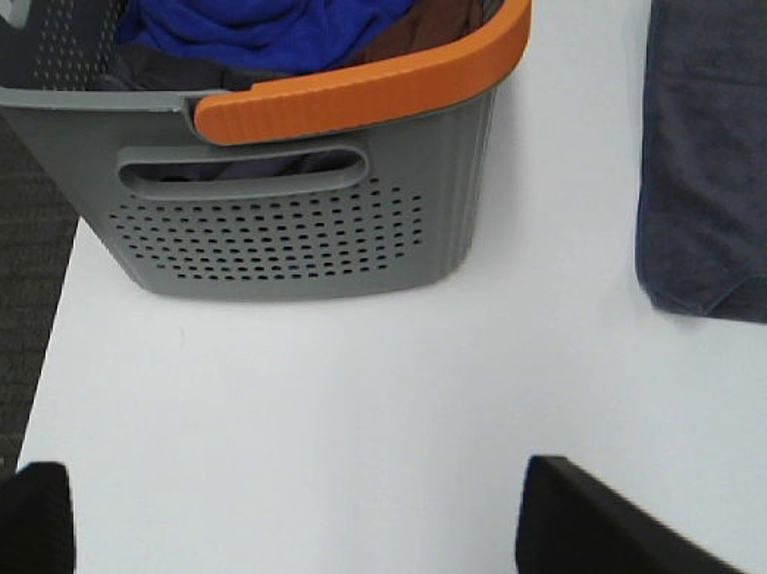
The camera is separated from the grey basket at (379,223) by 38.5 cm.
To line the gripper up with the grey basket at (379,223), it needs to move 5.0 cm to the right.
